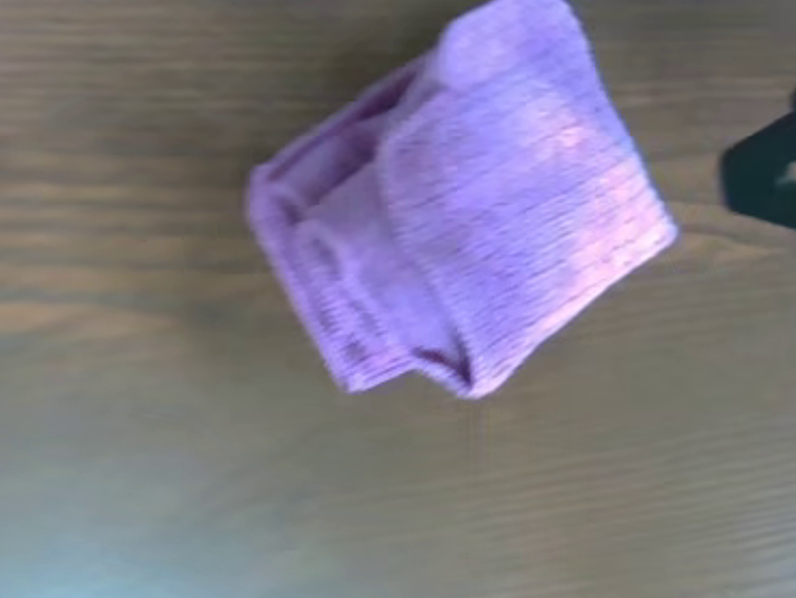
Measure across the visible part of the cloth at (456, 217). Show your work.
Real size ≈ 15.0 cm
Opposite edges: (308, 329), (609, 104)
Size in the image = sqrt((609 - 308)^2 + (329 - 104)^2) = 376 px
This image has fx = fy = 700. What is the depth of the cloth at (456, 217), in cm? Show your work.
Depth = focal length * real size / size in the image = 700 * 15.0 / 376 = 27.9 cm
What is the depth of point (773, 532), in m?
0.32
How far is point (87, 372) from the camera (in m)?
0.27
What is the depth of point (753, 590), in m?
0.32
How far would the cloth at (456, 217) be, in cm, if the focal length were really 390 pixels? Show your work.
Depth = focal length * real size / size in the image = 390 * 15.0 / 376 = 15.6 cm
